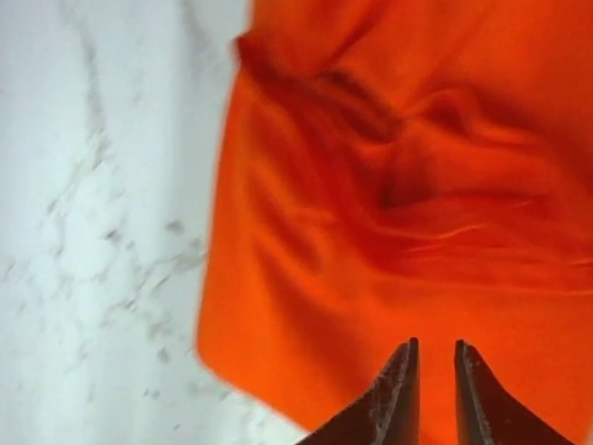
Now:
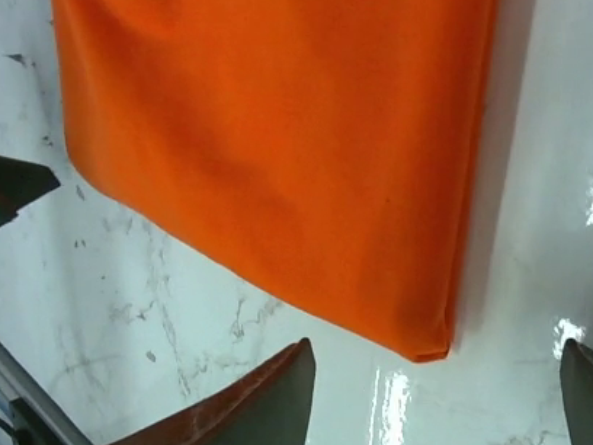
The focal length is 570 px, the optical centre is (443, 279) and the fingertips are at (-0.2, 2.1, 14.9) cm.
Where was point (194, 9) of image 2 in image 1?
[368, 302]
